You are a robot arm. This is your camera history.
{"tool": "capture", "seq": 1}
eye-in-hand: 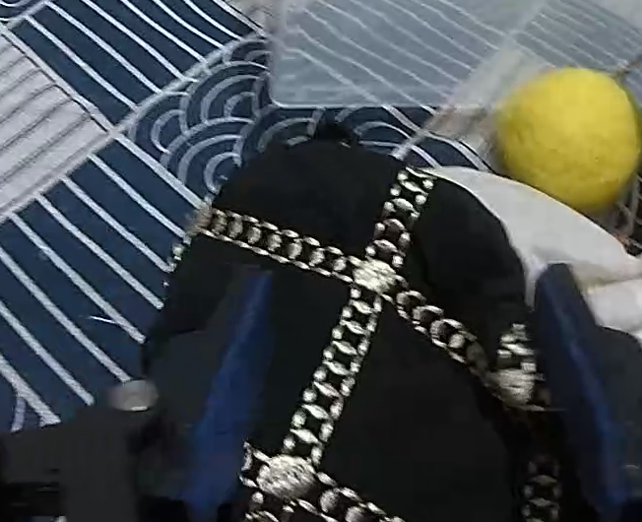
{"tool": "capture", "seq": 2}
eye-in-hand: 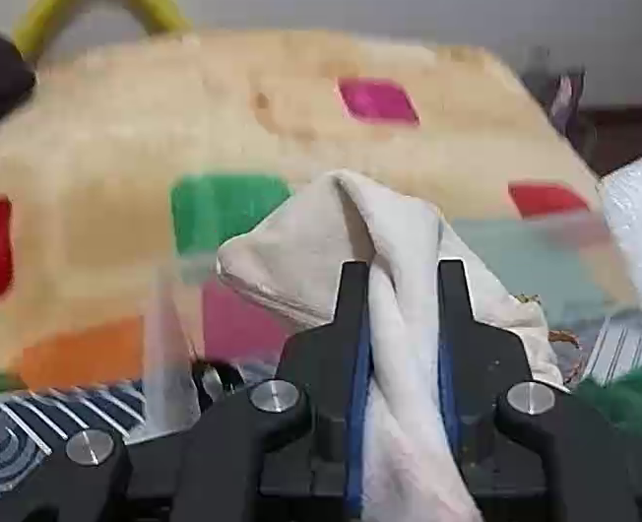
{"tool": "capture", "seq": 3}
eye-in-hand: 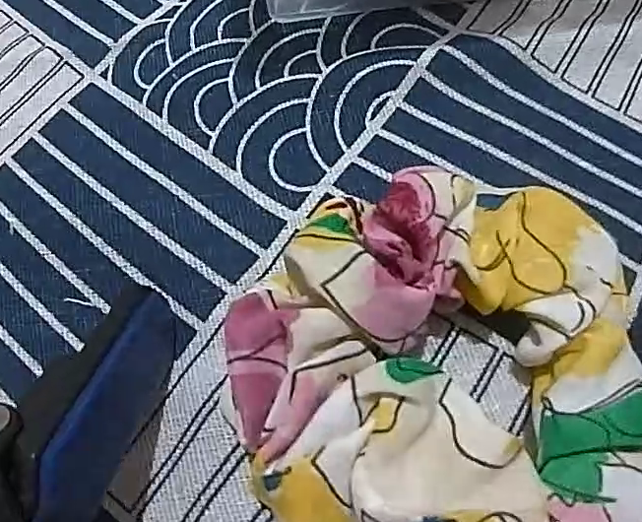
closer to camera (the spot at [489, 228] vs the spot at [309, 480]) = spot at [309, 480]
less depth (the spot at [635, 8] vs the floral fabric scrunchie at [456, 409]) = floral fabric scrunchie at [456, 409]
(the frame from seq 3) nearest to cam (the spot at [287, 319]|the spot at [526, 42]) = spot at [287, 319]
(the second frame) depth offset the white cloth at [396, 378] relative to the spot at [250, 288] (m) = -0.046
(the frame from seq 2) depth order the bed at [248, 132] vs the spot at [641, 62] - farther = spot at [641, 62]
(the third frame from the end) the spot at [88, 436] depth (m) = 0.076
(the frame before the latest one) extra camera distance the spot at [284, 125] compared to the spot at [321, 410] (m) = 0.546
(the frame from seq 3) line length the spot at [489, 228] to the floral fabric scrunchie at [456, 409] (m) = 0.038
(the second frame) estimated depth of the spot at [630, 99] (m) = 1.934
